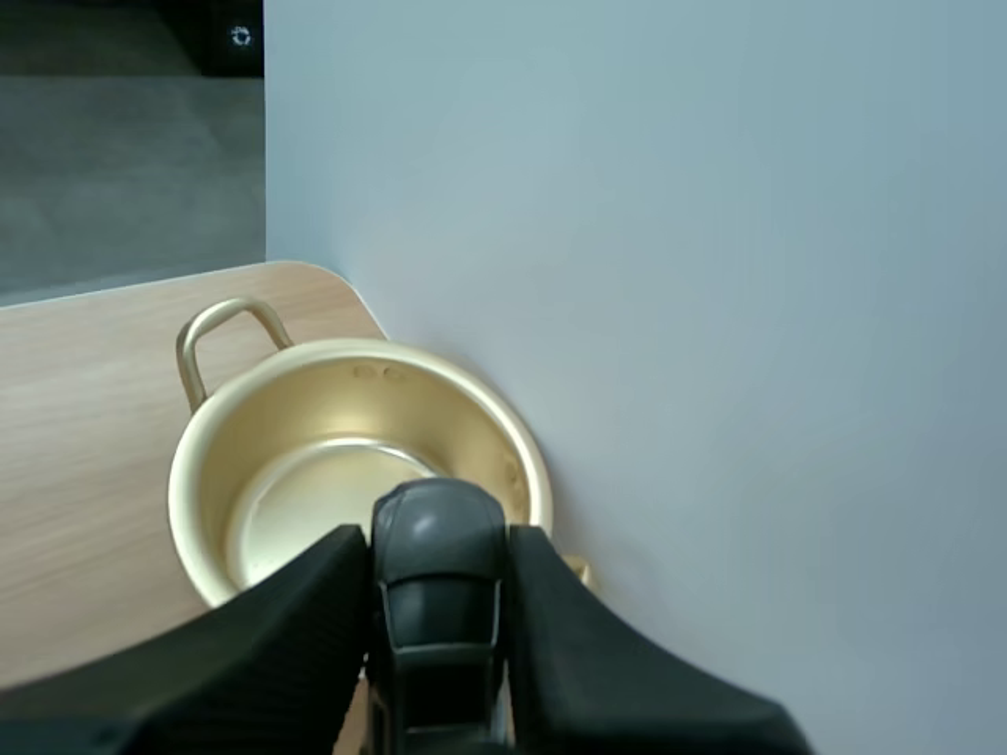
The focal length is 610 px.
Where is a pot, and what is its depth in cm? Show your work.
Position in the image: (236, 456)
Edges: (171, 464), (495, 392)
Span in pixels = sqrt((495 - 171)**2 + (464 - 392)**2) = 332 px
Real span ~ 15.3 cm
Depth = focal length * real span / span in pixels = 610 * 15.3 / 332 = 28.1 cm
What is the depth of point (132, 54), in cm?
173.6
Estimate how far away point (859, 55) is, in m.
0.152
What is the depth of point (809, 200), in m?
0.172
